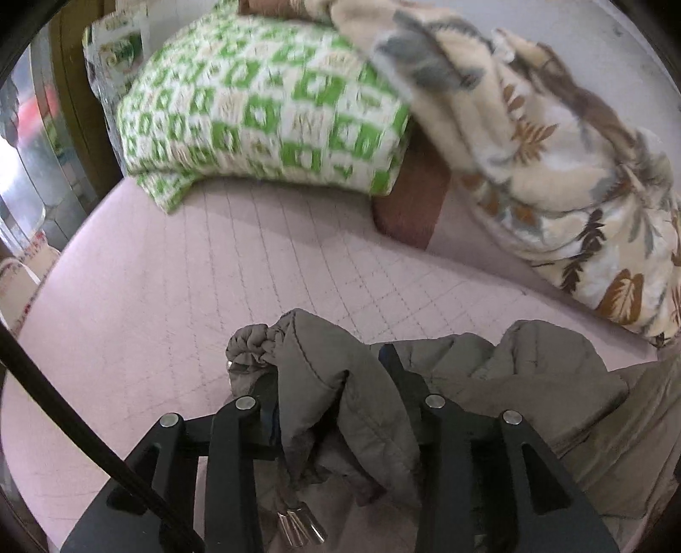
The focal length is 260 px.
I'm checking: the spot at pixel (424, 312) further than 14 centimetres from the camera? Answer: yes
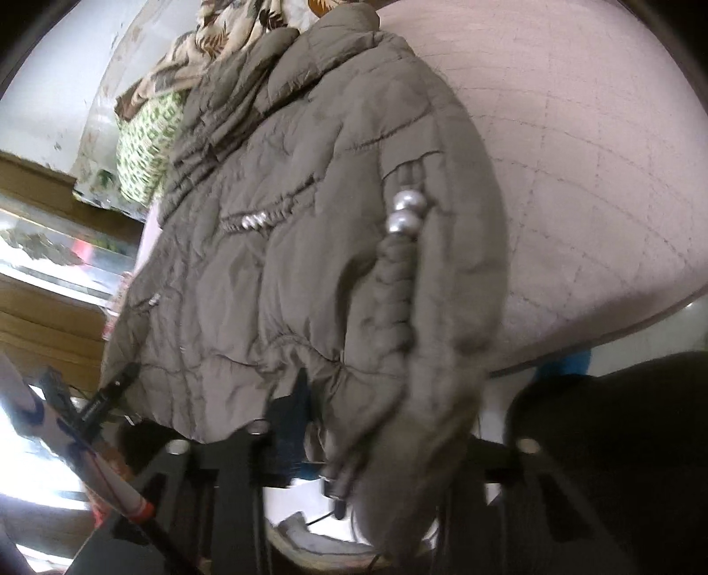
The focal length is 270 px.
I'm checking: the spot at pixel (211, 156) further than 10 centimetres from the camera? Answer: yes
